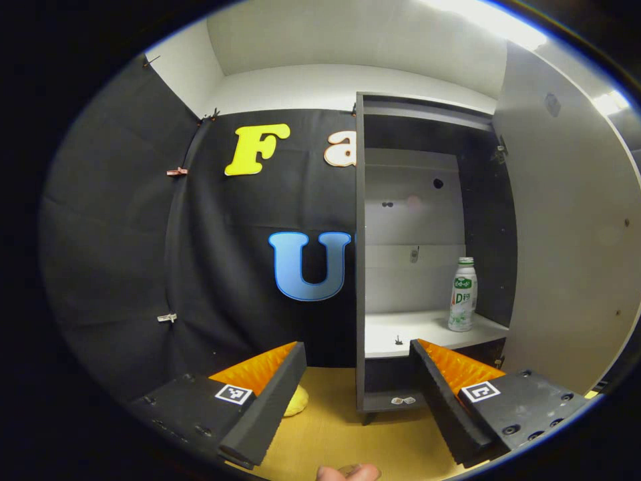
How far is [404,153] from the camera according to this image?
65.3 centimetres

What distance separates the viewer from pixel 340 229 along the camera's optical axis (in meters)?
0.84

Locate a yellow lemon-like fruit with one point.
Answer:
[294, 401]

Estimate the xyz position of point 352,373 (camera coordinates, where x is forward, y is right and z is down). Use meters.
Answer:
(0.708, 0.104, 0.613)

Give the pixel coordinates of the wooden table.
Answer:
[336,434]

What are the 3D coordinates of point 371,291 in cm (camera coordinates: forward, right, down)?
(63.0, 15.5, 18.1)

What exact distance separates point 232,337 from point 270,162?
0.90m

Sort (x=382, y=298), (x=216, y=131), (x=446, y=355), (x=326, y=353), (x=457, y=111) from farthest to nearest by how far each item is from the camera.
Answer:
(x=216, y=131), (x=326, y=353), (x=382, y=298), (x=457, y=111), (x=446, y=355)

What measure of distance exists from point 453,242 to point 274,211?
68.9cm

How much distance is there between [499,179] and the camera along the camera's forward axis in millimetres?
378

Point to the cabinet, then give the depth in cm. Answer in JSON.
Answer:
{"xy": [360, 267], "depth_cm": 35.4}

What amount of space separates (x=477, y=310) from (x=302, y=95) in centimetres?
141.8

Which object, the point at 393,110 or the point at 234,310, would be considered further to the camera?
the point at 234,310

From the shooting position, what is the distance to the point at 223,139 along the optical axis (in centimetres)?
88.3

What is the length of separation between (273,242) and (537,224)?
837 mm

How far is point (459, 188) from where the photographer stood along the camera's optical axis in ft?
2.03

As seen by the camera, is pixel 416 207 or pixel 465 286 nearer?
pixel 465 286

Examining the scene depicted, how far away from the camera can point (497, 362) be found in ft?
0.97

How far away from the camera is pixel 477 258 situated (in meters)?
0.51

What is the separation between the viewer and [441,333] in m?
0.39

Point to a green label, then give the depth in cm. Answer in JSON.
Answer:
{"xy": [463, 295], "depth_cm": 39.2}
